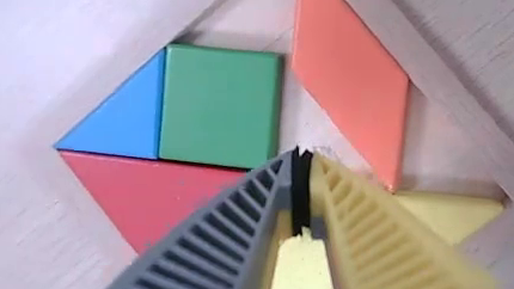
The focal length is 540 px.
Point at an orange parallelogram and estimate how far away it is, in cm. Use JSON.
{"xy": [348, 87], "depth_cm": 16.2}
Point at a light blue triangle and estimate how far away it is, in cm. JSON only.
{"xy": [122, 121], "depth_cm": 17.0}
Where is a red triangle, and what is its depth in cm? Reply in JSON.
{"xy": [150, 195], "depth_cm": 17.1}
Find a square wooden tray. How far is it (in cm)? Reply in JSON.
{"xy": [485, 135], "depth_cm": 16.3}
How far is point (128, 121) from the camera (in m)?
0.17
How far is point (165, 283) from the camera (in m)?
0.09
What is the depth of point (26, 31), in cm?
18.1
